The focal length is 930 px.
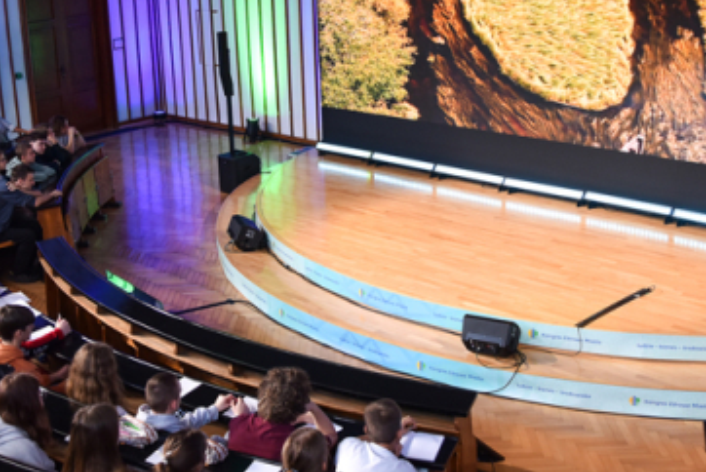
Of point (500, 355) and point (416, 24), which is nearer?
point (500, 355)

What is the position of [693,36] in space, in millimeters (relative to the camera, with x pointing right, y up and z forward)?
(2571, 1518, 7110)

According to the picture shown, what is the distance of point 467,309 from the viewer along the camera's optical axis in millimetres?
6242

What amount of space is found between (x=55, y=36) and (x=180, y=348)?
7.72 m

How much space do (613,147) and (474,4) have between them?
68.6 inches

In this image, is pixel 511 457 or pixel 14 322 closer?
pixel 14 322

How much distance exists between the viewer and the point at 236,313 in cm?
707

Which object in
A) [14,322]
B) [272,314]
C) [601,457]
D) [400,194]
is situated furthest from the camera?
[400,194]

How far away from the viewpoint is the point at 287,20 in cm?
1076

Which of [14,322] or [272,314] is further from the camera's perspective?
[272,314]

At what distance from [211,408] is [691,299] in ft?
11.9

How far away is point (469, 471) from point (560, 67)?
4332mm

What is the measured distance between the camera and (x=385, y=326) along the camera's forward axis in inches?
256

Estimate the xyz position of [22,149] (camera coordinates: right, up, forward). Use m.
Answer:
(-2.82, 0.74, 7.84)

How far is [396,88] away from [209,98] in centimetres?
378

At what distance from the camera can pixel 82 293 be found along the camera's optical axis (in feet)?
18.8

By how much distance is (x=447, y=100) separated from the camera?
28.6 feet

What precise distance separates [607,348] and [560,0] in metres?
3.19

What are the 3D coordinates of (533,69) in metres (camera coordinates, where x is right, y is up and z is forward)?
(1.55, 1.44, 8.04)

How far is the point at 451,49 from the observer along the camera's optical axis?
856 cm

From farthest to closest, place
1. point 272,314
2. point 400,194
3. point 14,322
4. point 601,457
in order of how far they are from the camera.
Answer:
point 400,194
point 272,314
point 601,457
point 14,322

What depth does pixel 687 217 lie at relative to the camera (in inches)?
294

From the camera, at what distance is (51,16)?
11398mm
